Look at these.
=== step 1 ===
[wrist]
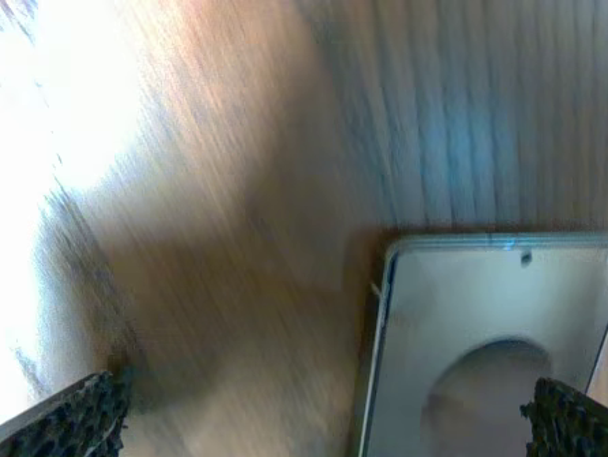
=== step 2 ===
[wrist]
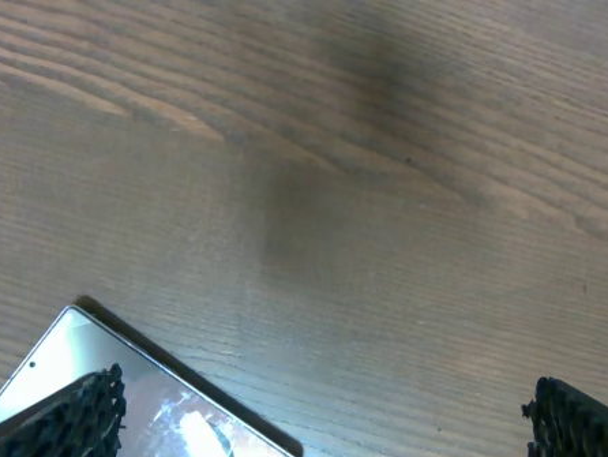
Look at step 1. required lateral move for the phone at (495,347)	right
